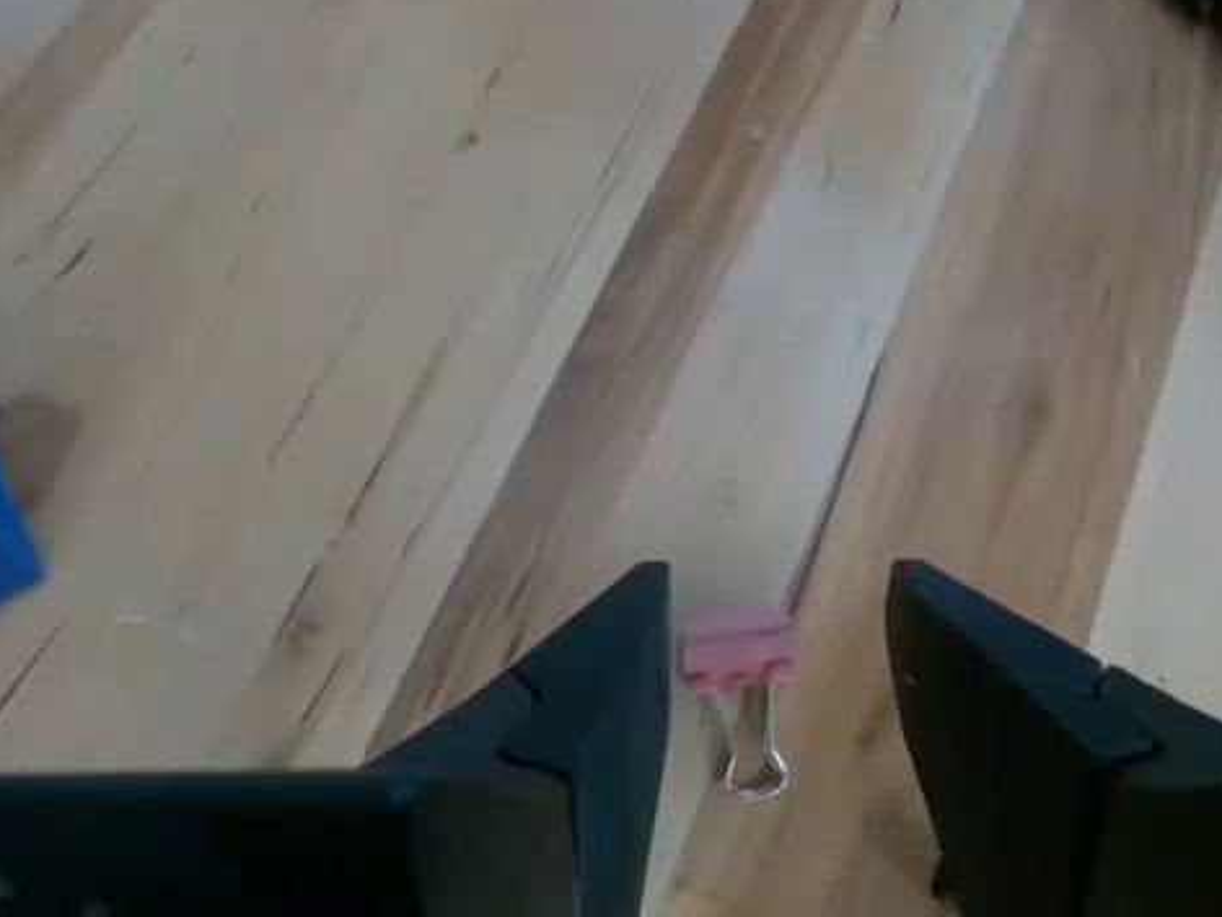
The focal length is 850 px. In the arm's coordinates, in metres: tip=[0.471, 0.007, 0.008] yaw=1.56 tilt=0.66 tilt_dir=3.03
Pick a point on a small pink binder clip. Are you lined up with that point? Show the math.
Small pink binder clip: pixel (736, 651)
Where the gripper would land if it went straight down: (780, 607)
Gap right in the picture ≈ -0.006 m
Gap up in the picture ≈ -0.007 m
Picture right, in the arm's axes = (cos(yaw), sin(yaw)) = (cos(1.56), sin(1.56)) = (0.011, 1.000)
Picture up, in the arm's axes = (-sin(yaw), cos(yaw)) = (-1.000, 0.011)
Move = gap right × picture right + gap up × picture up = -0.006 × (0.011, 1.000) + (-0.007) × (-1.000, 0.011) = (0.007, -0.006) m
Goal = tip + move = (0.471, 0.007) + (0.007, -0.006) = (0.478, 0.001) m
Length of the move = √(0.007² + (-0.006)²) = 0.009 m
Lined up (within 0.02 m)? 0.009 < 0.02, so yes
